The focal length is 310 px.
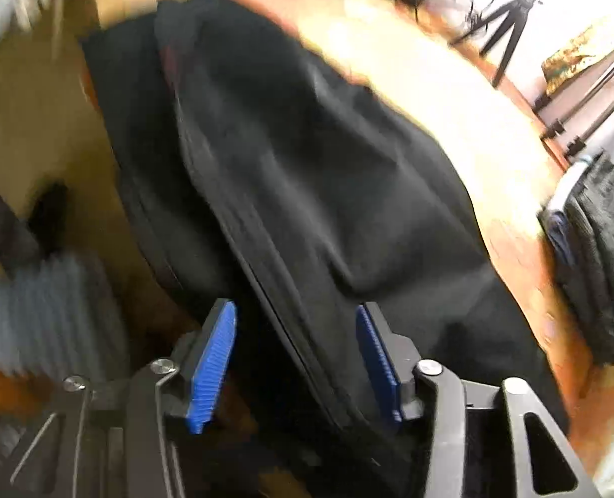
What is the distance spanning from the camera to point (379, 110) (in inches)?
10.78

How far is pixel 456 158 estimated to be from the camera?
0.989 ft

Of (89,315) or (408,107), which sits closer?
(408,107)

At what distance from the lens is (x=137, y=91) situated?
0.714 ft

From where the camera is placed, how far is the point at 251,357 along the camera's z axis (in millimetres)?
160

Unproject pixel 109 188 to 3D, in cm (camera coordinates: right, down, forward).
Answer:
(-42.3, -12.6, 55.7)

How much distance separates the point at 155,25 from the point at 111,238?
42.1 cm

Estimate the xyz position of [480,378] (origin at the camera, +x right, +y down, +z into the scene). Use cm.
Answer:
(12.9, 9.8, 19.0)

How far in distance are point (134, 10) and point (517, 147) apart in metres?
0.584

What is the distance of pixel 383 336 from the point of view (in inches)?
3.62

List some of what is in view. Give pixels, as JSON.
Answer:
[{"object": "pants", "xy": [316, 163]}]

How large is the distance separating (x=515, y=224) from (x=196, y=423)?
361 mm

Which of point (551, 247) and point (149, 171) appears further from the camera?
point (551, 247)

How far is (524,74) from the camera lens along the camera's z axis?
421 mm

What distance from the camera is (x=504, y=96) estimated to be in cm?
41.7

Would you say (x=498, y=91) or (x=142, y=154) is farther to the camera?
(x=498, y=91)

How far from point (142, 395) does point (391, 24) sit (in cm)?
56.1

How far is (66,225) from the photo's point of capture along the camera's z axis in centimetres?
50.9
